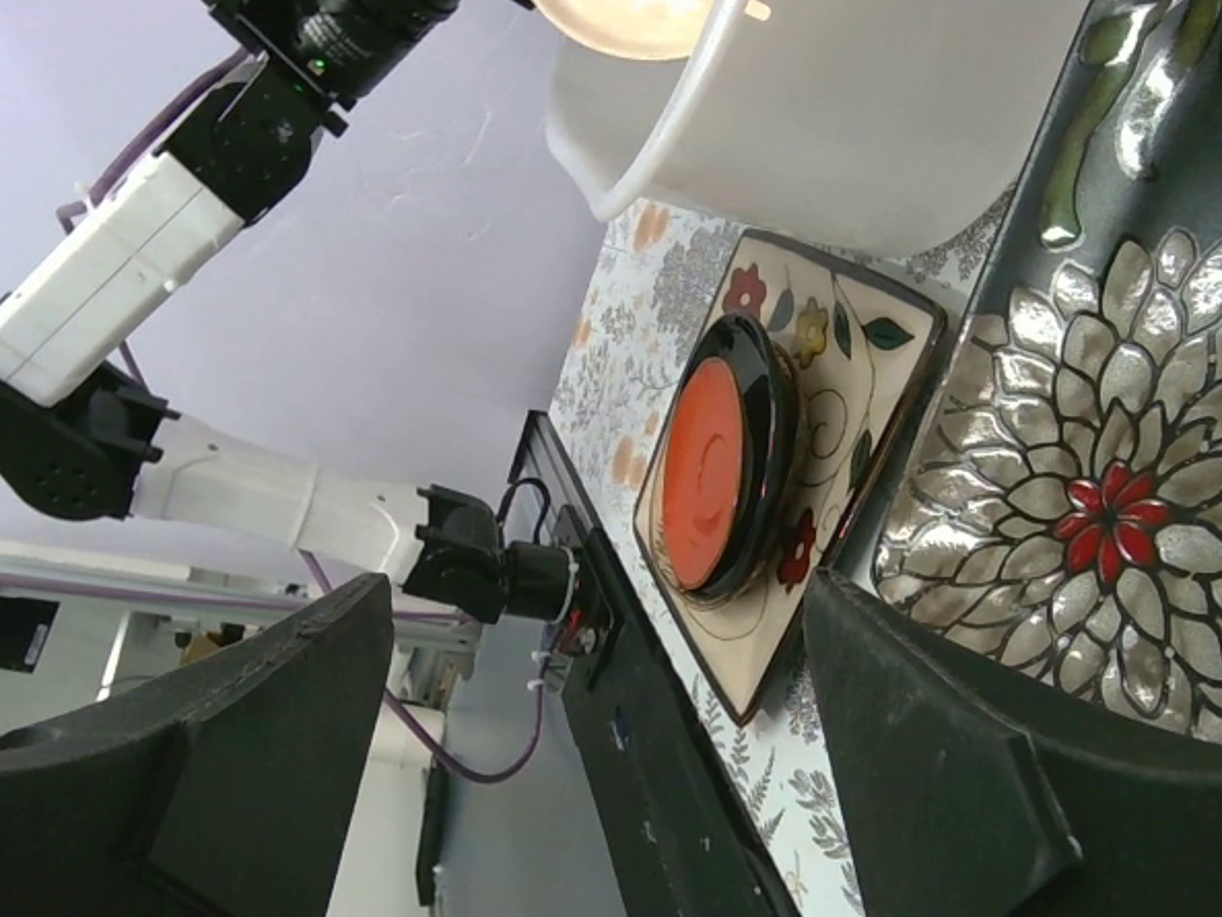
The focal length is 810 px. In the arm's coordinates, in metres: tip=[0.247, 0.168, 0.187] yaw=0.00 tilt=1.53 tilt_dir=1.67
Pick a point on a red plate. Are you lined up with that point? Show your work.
Red plate: at (703, 454)
Spot straight below the gripper: (1219, 710)
Offset right in the picture ≈ -0.192 m
Offset up in the picture ≈ 0.198 m
Picture right, in the arm's axes = (cos(yaw), sin(yaw)) = (cos(0.00), sin(0.00)) = (1.000, 0.000)
Picture up, in the arm's axes = (-sin(yaw), cos(yaw)) = (0.000, 1.000)
Move = offset right · picture right + offset up · picture up = -0.192 · (1.000, 0.000) + 0.198 · (0.000, 1.000) = (-0.192, 0.198) m
Goal = tip + move = (0.247, 0.168) + (-0.192, 0.198) = (0.055, 0.366) m
Distance to move = √((-0.192)² + 0.198²) = 0.276 m
Lined up (within 0.02 m)? 0.276 ≥ 0.02, so no
